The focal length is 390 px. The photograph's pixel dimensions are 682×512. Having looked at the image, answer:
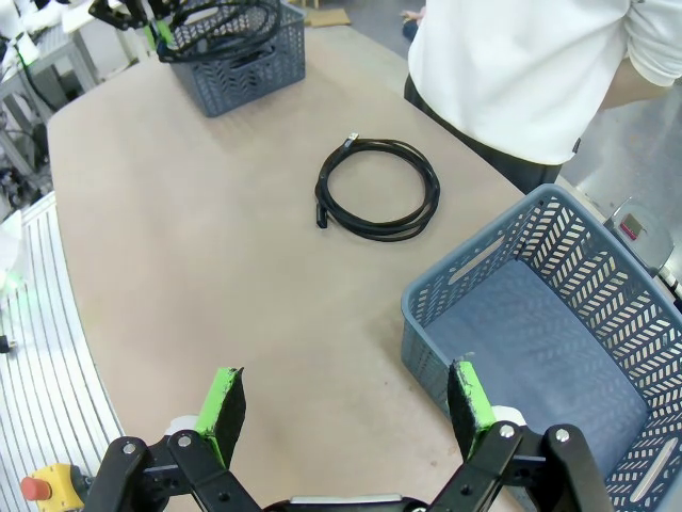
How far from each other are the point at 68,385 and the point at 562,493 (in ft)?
2.306

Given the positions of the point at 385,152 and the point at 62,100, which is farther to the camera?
the point at 62,100

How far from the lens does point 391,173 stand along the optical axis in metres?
0.525

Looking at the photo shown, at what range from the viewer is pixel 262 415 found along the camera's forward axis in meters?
0.370

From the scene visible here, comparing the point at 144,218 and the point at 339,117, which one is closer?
the point at 144,218

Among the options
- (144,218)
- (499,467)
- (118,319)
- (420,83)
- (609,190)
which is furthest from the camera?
(609,190)

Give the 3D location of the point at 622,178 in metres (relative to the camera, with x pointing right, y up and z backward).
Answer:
(1.419, 0.430, -1.551)

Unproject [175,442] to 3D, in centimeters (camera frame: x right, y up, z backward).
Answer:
(-4.4, -4.7, -8.8)

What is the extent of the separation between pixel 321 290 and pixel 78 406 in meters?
0.464

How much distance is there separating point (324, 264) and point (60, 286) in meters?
0.561

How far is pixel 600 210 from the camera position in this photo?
4.882ft

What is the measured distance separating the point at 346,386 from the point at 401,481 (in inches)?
4.45

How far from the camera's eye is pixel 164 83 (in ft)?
2.238

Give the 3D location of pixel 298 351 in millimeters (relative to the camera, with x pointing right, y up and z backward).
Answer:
(-46, -94, -404)

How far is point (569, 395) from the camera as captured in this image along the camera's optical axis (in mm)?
359

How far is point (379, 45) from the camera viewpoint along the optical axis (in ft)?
8.192

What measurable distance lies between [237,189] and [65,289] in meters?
0.427

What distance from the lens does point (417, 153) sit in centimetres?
52.2

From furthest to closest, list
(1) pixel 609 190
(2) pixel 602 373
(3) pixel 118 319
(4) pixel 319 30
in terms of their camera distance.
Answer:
1. (4) pixel 319 30
2. (1) pixel 609 190
3. (3) pixel 118 319
4. (2) pixel 602 373

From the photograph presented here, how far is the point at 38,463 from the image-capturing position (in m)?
0.444

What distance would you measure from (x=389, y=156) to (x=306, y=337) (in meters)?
0.290

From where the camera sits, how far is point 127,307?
43.6 cm

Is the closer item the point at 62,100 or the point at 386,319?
the point at 386,319
